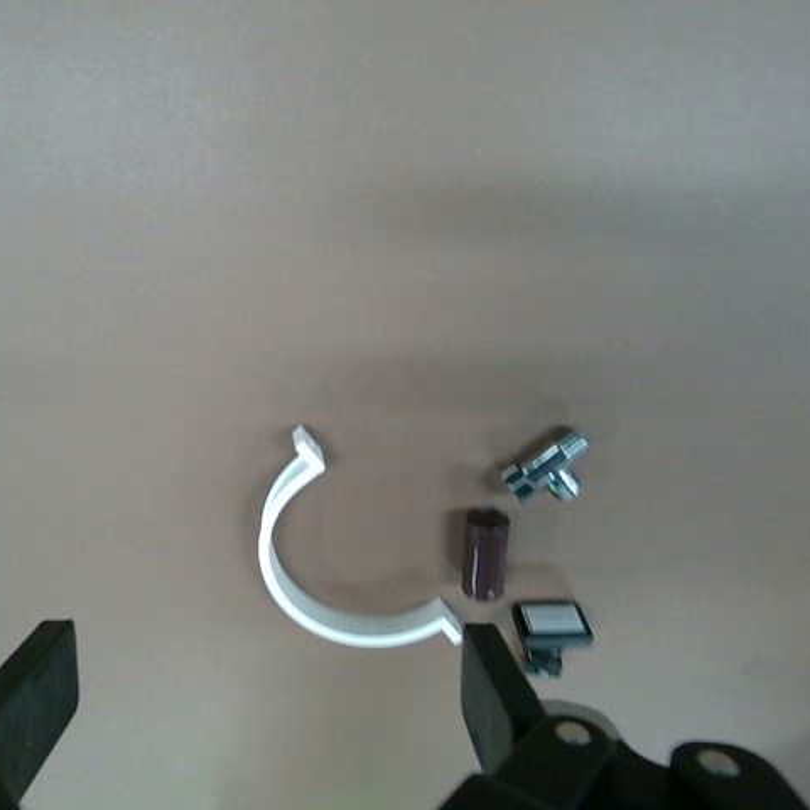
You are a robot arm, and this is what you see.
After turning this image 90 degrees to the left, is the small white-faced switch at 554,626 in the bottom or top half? Top
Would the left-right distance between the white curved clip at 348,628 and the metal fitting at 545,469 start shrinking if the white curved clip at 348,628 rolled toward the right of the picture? Yes
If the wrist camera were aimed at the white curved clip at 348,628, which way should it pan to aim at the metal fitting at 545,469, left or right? Right
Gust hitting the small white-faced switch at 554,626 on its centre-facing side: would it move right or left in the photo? Right
